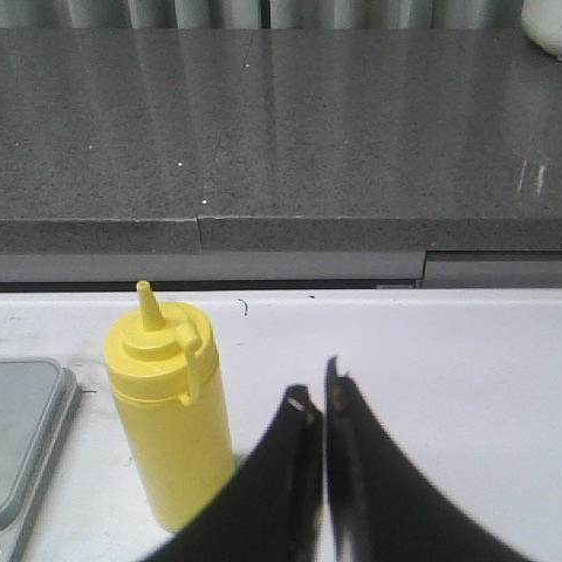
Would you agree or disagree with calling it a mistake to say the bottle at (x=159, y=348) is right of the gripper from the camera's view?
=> Agree.
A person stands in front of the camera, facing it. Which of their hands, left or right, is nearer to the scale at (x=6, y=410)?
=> Right.
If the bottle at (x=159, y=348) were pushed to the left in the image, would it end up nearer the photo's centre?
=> No.
